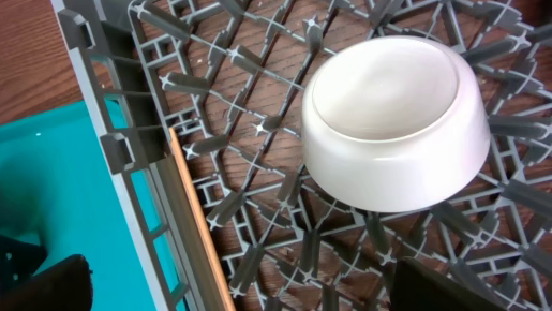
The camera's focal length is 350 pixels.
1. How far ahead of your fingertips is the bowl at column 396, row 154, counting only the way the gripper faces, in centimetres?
Roughly 9.4 centimetres.
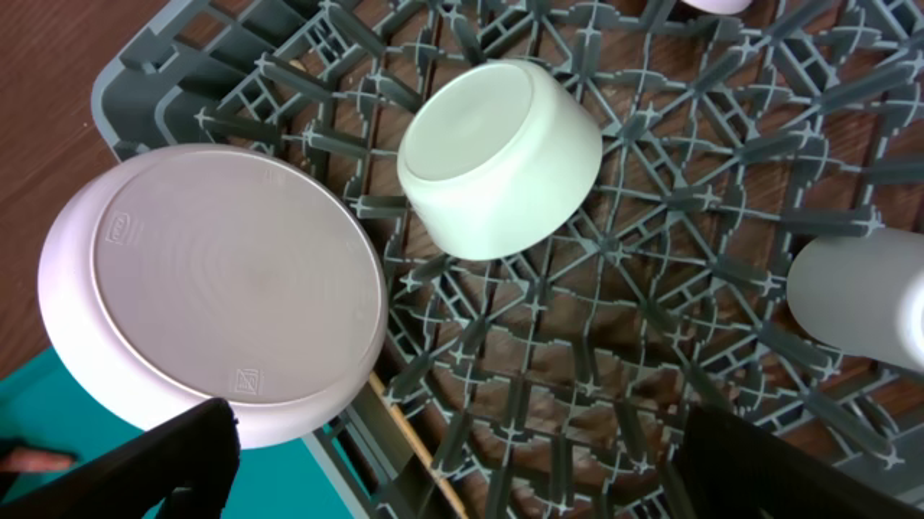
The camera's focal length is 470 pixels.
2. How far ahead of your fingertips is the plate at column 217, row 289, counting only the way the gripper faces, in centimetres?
Roughly 13.6 centimetres.
